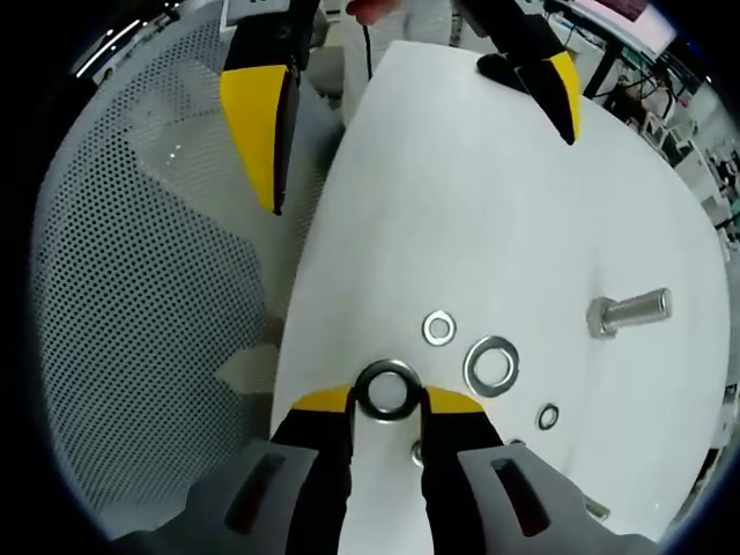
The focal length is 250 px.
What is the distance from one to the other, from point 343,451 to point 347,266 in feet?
0.34

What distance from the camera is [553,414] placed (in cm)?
11.3

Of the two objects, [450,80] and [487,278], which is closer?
[487,278]

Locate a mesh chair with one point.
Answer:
(149, 289)

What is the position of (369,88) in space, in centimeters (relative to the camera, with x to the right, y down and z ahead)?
(-0.9, -19.8, 19.3)

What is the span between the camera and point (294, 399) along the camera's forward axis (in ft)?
0.42

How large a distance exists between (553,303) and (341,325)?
0.449 ft

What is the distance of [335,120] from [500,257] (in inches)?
6.65

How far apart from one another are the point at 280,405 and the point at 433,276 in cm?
12.0

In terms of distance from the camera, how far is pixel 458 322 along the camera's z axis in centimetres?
13.3

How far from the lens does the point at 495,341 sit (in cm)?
12.8

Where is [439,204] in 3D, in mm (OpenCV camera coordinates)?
(41, -52, 153)

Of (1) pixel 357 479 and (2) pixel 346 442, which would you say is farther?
(1) pixel 357 479

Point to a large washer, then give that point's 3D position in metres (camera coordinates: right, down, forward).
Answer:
(386, 390), at (0.005, 0.059, 0.126)

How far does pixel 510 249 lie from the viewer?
14.3 cm

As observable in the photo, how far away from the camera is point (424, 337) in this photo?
5.20 inches

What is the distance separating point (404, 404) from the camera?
123 mm

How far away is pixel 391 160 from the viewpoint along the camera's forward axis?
0.16 metres

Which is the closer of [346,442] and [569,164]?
[346,442]
